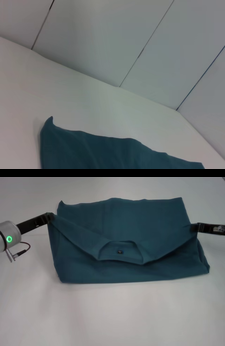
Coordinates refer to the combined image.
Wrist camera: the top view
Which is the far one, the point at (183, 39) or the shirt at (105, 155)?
the point at (183, 39)
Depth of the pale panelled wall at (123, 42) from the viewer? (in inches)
33.6 in
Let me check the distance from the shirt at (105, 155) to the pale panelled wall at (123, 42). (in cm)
51.3 cm
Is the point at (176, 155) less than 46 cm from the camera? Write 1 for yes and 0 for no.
0
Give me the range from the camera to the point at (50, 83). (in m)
0.634 m
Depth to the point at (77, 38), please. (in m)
0.796 m
